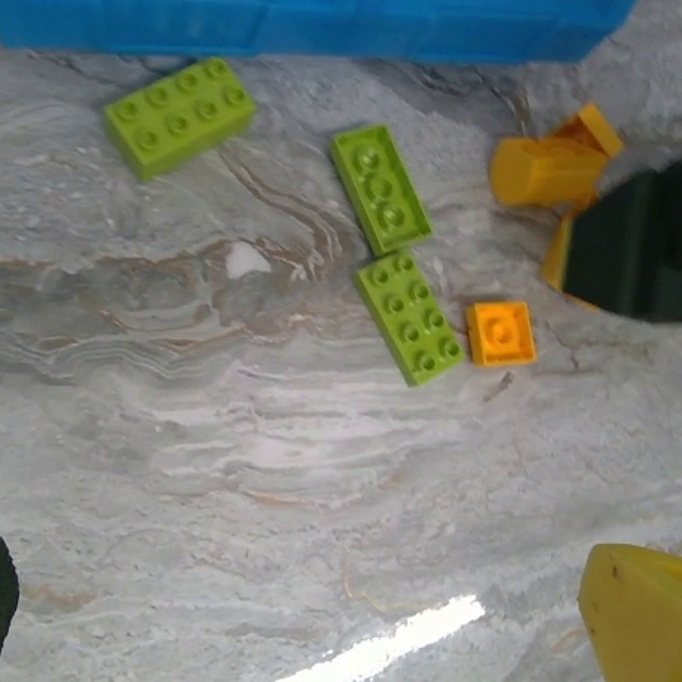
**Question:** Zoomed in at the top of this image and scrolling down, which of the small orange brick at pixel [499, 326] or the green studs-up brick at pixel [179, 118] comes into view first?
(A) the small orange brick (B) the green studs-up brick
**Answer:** (B) the green studs-up brick

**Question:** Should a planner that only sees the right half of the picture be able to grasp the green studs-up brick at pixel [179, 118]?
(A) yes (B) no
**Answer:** (B) no

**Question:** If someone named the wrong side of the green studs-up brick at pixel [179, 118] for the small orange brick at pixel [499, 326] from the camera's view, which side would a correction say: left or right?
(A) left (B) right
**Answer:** (B) right

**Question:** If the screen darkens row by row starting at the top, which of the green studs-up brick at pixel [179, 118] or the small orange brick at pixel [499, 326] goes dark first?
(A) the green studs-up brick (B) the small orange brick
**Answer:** (A) the green studs-up brick

